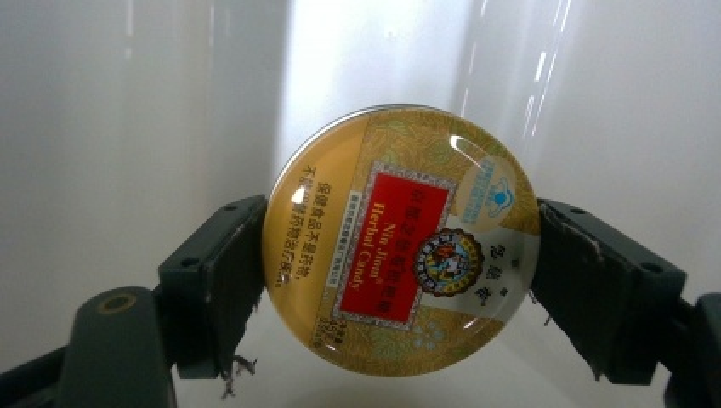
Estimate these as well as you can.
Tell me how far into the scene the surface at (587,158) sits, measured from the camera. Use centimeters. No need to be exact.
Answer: Approx. 18 cm
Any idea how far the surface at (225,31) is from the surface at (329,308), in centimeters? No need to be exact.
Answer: Approx. 13 cm
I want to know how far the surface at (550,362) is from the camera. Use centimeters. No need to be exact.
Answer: Approx. 22 cm
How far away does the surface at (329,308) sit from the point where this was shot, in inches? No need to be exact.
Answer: Approx. 3 in
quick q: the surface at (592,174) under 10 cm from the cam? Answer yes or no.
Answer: No
